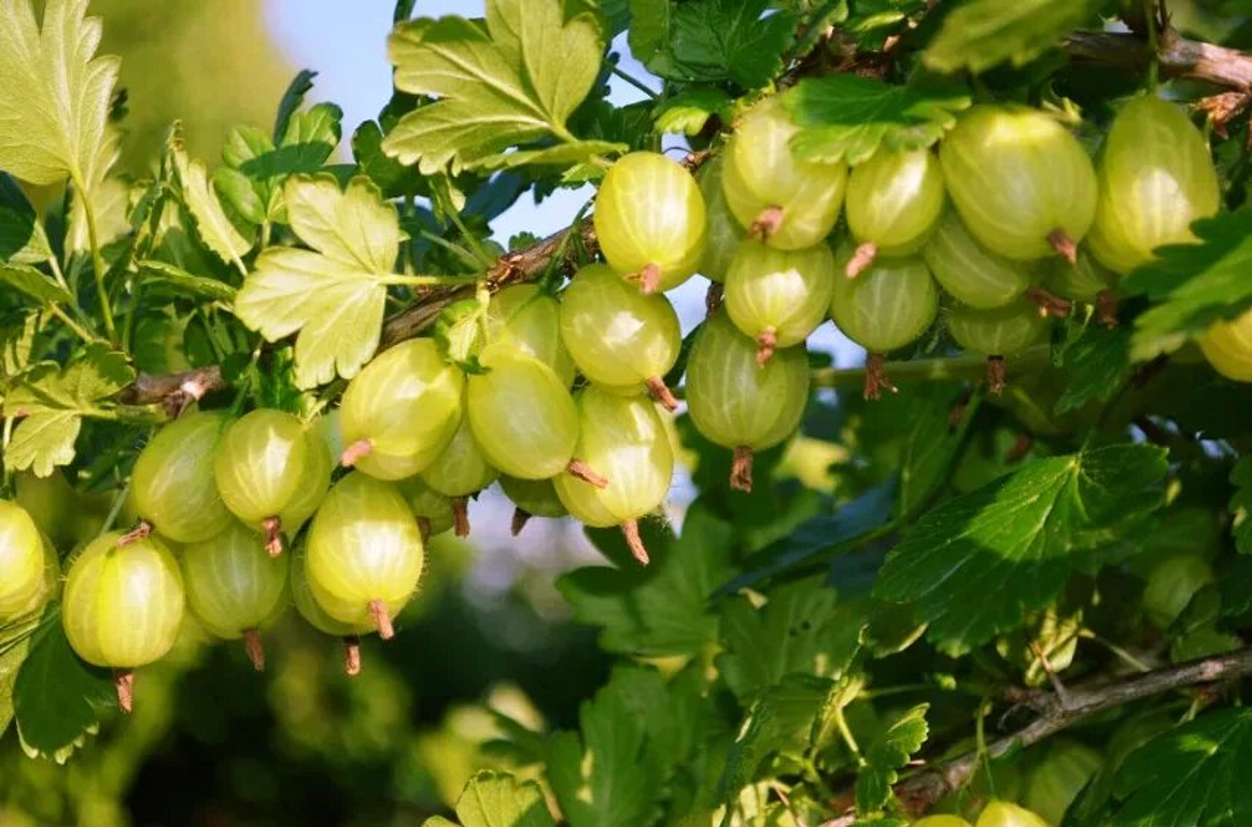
Width of the ripe gooseberry near [122, 606] please. Tell me briefly.
The ripe gooseberry near [122, 606]: about 18 millimetres.

Before I go further, how long is the ripe gooseberry near [122, 606]? Answer in a sentence.
I make the ripe gooseberry near [122, 606] about 26 millimetres.

The green leaf near [1017, 540] and the ripe gooseberry near [122, 606]: distance? Tell me briefly.
About 133 millimetres.

What is the length of the green leaf near [1017, 540] at its widest or tallest, whichever is longer? Answer in a sentence.
My estimate is 45 millimetres.

